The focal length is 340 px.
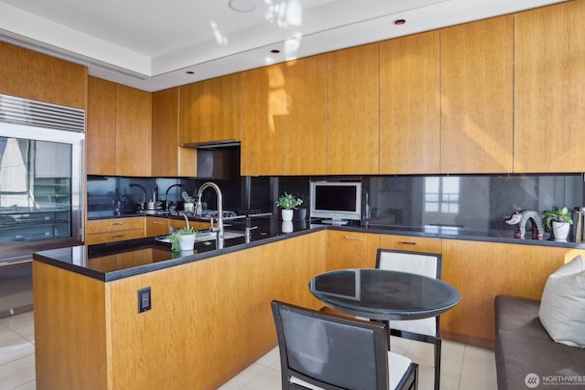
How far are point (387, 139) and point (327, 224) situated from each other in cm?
102

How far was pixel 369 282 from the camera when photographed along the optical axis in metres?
1.95

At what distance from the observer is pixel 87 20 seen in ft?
10.3

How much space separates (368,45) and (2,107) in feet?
11.1

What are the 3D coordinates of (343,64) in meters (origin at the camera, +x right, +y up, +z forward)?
(0.50, 1.29, 3.34)

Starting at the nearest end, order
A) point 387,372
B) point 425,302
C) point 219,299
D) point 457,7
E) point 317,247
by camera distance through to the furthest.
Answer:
point 387,372 < point 425,302 < point 219,299 < point 457,7 < point 317,247

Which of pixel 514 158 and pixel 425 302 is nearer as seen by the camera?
pixel 425 302

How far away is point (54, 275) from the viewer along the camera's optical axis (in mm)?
1681

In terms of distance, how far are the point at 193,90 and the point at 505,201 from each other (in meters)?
3.69

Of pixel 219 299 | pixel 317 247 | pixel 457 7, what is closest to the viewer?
pixel 219 299

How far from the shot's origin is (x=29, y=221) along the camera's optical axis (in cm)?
326

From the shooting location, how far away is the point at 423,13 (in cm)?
261

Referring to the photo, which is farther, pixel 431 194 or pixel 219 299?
pixel 431 194

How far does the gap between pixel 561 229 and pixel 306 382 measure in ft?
7.56

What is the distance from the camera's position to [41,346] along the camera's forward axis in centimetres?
180

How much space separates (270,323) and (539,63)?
2.81m

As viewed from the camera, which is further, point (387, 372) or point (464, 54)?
point (464, 54)

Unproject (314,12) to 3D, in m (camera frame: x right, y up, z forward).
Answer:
(0.19, 1.59, 2.93)

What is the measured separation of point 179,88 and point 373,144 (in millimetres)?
2772

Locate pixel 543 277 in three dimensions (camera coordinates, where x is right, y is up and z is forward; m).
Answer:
(1.78, -0.58, 2.44)

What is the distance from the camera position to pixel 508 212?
2941 mm

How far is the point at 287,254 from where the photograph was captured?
2.72 m

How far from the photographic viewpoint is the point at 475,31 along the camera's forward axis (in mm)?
2762
